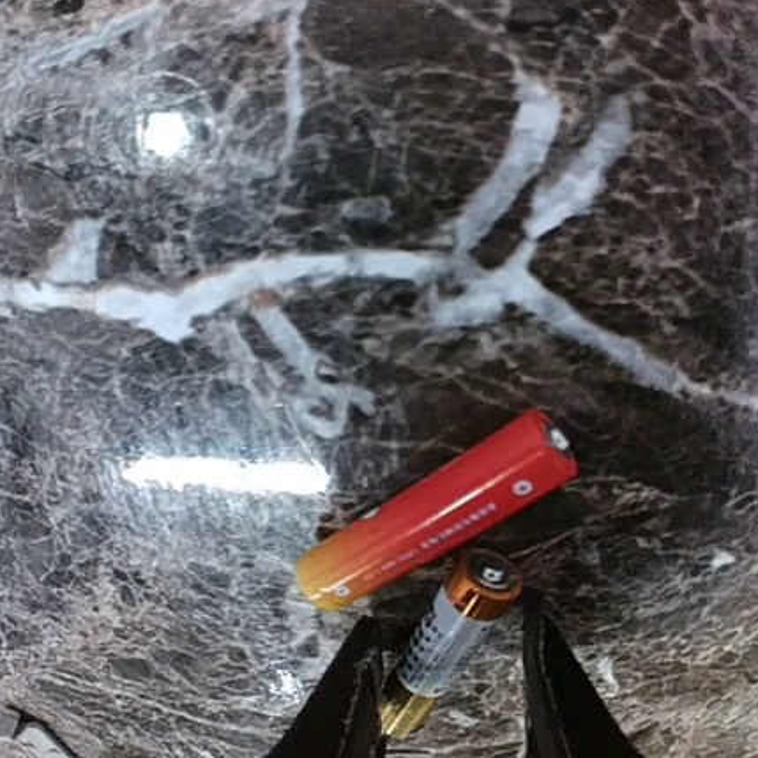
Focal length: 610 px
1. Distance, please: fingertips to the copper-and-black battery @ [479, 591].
2 cm
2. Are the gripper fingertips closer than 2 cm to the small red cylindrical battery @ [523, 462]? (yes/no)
no
